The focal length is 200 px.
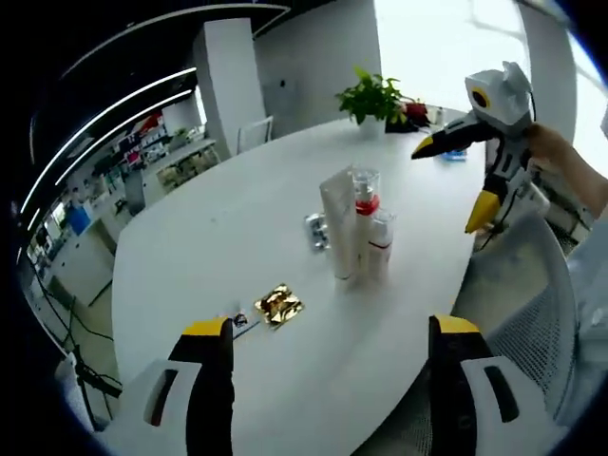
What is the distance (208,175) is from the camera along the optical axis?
85.9 centimetres

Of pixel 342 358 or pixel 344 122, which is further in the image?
pixel 344 122

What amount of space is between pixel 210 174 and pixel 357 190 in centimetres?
90.4

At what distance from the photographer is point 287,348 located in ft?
0.803

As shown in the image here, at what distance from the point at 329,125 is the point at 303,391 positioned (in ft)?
4.777

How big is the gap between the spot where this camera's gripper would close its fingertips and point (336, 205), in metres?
0.117

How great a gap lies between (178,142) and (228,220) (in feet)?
13.216

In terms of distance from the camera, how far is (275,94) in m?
2.544

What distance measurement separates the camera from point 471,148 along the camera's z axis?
0.813m

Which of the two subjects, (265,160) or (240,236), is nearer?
(240,236)

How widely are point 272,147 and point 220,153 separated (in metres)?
1.939

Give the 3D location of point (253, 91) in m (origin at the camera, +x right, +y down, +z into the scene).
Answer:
(-0.952, -1.910, 2.088)

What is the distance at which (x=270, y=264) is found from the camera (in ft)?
1.212

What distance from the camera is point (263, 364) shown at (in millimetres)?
227

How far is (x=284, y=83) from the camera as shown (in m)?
2.337

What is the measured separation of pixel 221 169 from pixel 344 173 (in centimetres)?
88.8

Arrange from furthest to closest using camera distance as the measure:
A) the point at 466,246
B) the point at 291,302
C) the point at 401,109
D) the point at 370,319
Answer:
the point at 401,109, the point at 466,246, the point at 291,302, the point at 370,319

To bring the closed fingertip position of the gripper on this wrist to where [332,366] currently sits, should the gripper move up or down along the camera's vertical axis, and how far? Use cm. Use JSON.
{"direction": "down", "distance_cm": 12.0}

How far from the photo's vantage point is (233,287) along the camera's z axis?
0.335 meters

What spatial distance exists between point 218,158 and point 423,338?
3.035 meters

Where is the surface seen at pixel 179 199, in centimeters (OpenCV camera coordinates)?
(-62.8, -14.7, 69.9)

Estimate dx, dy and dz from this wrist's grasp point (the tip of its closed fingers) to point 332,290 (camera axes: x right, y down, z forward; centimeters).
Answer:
(1.7, 3.9, 18.7)

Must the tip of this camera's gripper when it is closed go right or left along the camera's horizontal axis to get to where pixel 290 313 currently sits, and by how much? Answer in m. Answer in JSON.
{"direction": "left", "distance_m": 0.049}

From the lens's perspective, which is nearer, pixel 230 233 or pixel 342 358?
pixel 342 358

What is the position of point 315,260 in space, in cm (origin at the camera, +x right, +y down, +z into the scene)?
(-1.5, 4.9, 36.3)

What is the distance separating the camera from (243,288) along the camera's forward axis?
33.2 centimetres

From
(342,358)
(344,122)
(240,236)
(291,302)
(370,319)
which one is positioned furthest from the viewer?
(344,122)
